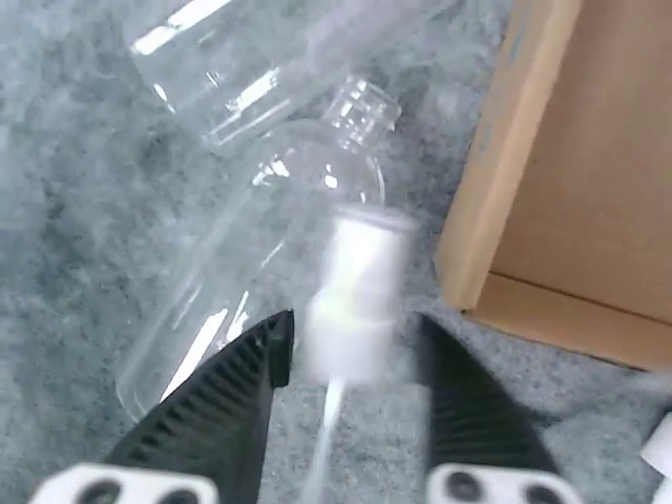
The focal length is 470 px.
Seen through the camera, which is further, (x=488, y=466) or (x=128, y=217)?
(x=128, y=217)

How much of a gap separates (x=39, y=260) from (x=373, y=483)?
0.473 feet

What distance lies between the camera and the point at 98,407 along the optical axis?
18.0 centimetres

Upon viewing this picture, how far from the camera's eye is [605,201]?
145 mm

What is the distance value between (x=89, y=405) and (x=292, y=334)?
0.102 m

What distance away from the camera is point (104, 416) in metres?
0.180

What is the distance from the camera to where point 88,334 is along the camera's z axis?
173 mm

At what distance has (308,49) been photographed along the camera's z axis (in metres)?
0.146

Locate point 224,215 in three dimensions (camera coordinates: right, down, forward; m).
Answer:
(-0.041, -0.012, 0.159)

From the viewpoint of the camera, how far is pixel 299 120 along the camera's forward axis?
150 mm

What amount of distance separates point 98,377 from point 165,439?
0.111 meters

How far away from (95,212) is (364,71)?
0.338 ft

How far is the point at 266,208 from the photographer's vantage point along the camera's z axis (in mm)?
157

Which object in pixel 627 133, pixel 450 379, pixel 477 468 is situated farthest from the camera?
pixel 627 133

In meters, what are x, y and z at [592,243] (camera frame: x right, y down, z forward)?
(0.077, -0.003, 0.148)

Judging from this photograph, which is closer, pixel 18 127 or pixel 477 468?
pixel 477 468

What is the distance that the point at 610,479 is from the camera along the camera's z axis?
6.25 inches

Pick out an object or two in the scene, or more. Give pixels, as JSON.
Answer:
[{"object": "clear bottle", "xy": [237, 315]}]
